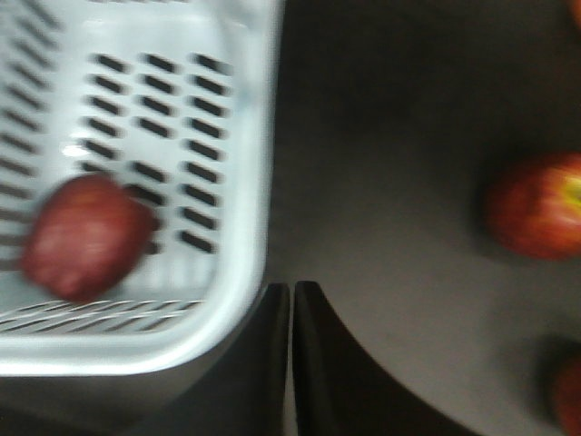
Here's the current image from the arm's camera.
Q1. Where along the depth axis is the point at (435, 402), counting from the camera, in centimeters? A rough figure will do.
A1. About 33 centimeters

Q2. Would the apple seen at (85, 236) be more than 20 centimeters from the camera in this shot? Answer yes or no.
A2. Yes

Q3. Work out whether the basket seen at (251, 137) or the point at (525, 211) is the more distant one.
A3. The point at (525, 211)

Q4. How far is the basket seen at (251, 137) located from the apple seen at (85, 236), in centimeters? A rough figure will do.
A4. About 14 centimeters

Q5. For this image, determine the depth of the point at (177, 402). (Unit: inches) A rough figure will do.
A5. About 3 inches

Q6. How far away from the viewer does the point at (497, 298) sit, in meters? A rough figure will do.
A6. About 0.35 meters

